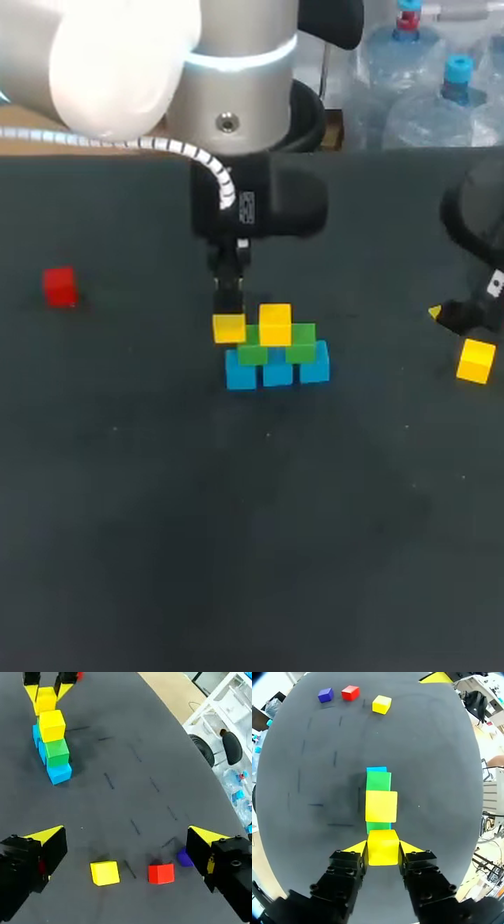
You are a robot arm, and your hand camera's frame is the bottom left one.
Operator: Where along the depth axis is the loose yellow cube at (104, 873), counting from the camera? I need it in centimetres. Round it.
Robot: Roughly 20 cm.
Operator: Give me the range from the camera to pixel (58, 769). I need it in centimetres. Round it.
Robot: Roughly 23 cm.
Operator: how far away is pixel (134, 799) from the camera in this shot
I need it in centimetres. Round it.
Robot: Roughly 30 cm.
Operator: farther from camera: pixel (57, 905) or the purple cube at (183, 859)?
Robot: That's the purple cube at (183, 859).
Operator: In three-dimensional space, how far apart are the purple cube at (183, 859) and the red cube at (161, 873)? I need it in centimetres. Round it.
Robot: Just about 7 cm.
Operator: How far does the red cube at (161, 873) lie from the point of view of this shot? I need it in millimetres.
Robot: Estimated at 231 mm.
